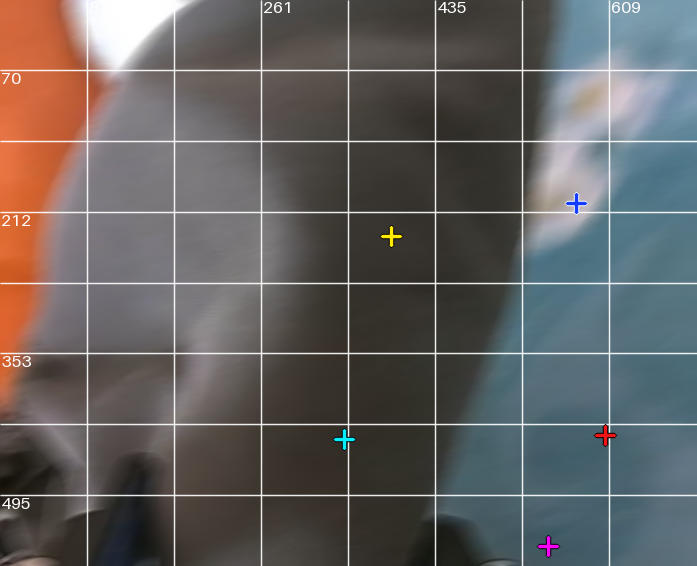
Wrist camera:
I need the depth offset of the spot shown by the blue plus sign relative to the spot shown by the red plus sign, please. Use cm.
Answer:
about 8.0 cm
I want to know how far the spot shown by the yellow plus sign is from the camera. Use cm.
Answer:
about 10.8 cm
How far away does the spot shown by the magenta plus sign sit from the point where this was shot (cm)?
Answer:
about 27.9 cm
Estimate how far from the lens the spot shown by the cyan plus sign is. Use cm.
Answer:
about 9.8 cm
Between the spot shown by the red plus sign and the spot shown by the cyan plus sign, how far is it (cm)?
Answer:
about 25.2 cm
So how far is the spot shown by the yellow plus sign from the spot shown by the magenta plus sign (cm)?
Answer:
about 25.9 cm
